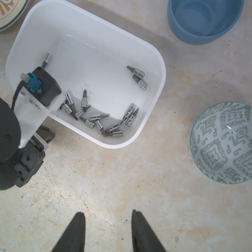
<question>Is the small blue bowl seen at 205,20 less than 500 mm away from the gripper tips or not? Return a boolean.</question>
<answer>True</answer>
<question>What's the along-axis gap between the gripper tips and the grey-green patterned bowl seen at 230,142 in mm? No need to be exact.</question>
<answer>160 mm</answer>
<question>Does the white storage box seen at 154,57 lie left or right of the jaws?</question>
<answer>Right</answer>
<question>How far in front of the tool tip does the white storage box seen at 154,57 sit along the gripper's pointing direction, ignoring sideways offset in mm? No need to be exact.</question>
<answer>190 mm</answer>
<question>As viewed from the wrist camera, by how much is the white storage box seen at 154,57 above or below the gripper's line in mm? No need to be exact.</question>
<answer>88 mm up</answer>
<question>Could you work out how far sideways the hand must move to line up with the grey-green patterned bowl seen at 230,142 in mm? No need to be exact.</question>
<answer>218 mm to the right</answer>
